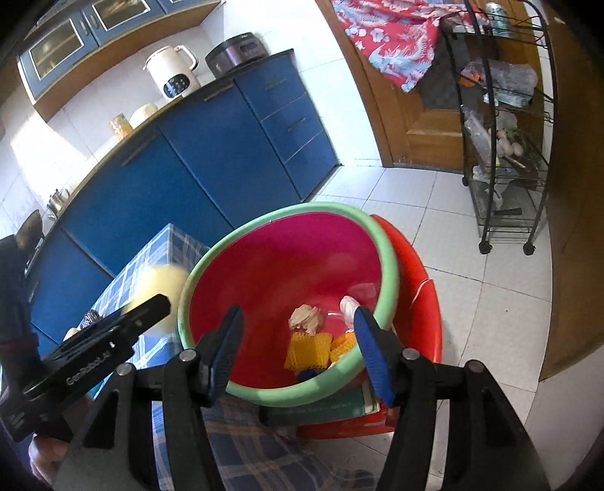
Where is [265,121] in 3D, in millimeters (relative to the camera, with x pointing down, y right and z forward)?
(-574, -158, 913)

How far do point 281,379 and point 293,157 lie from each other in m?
1.002

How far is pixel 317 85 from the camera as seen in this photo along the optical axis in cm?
98.6

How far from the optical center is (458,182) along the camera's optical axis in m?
0.880

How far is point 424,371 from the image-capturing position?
2.47 inches

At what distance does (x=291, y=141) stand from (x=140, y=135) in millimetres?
709

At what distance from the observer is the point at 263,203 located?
102.3 centimetres

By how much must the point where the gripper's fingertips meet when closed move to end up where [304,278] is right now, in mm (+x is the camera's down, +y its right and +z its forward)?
(13, 6, 269)

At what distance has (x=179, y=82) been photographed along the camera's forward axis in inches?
26.24

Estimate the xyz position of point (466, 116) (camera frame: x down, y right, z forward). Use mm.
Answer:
(-509, 634, 606)

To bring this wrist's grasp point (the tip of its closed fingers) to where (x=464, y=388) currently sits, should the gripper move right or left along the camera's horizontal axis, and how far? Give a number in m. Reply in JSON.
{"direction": "right", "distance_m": 0.055}

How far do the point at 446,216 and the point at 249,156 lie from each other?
85.9 centimetres

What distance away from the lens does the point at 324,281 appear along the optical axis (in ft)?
1.325

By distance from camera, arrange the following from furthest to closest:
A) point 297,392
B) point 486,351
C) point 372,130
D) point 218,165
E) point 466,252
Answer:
point 372,130 > point 218,165 > point 466,252 > point 486,351 > point 297,392

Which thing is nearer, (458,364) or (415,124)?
(458,364)

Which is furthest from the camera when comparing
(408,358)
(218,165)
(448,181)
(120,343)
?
(448,181)

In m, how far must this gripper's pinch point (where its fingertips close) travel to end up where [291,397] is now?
0.084

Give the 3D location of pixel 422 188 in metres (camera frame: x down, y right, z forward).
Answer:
(-0.291, 0.581, 0.963)

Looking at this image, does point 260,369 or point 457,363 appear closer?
point 260,369

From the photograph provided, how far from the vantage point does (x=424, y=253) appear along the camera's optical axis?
2.485 ft

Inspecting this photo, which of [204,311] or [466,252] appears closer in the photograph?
[204,311]

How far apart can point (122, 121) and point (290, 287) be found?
0.868 meters

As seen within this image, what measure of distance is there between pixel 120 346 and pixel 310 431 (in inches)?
15.79

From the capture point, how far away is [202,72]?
964mm

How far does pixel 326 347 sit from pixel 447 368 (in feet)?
1.159

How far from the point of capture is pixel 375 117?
96.2cm

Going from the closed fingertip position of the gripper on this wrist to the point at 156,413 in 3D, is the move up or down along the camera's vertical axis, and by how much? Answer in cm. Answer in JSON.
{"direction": "down", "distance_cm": 12.4}
